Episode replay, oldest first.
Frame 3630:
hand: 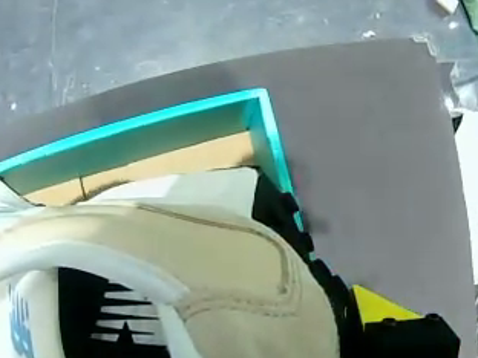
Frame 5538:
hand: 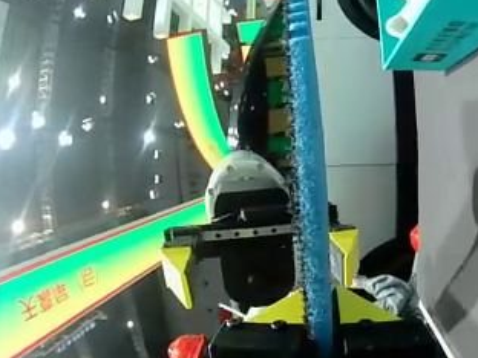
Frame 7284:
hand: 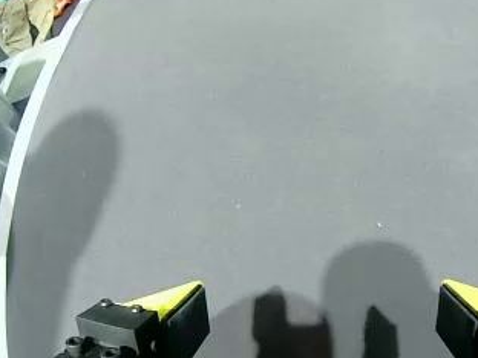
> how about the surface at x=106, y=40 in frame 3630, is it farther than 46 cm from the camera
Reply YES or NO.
YES
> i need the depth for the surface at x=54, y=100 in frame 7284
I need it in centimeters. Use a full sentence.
In camera coordinates, the surface at x=54, y=100 in frame 7284 has a depth of 33.6 cm.
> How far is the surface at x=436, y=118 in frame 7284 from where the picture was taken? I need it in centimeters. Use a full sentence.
The surface at x=436, y=118 in frame 7284 sits 22.2 cm from the camera.
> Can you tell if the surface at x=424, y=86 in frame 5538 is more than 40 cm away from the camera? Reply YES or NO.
YES
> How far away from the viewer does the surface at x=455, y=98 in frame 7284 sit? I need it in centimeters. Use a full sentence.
From where the picture was taken, the surface at x=455, y=98 in frame 7284 is about 22.5 cm away.
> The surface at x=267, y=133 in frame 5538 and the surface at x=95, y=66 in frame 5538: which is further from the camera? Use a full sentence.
Of the surface at x=267, y=133 in frame 5538 and the surface at x=95, y=66 in frame 5538, the one farther from the camera is the surface at x=95, y=66 in frame 5538.
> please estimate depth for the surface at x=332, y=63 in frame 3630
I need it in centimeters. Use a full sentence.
The photo places the surface at x=332, y=63 in frame 3630 at a depth of 37.2 cm.
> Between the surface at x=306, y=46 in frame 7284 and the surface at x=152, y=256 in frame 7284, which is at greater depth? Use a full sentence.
Of the surface at x=306, y=46 in frame 7284 and the surface at x=152, y=256 in frame 7284, the camera is farther from the surface at x=306, y=46 in frame 7284.
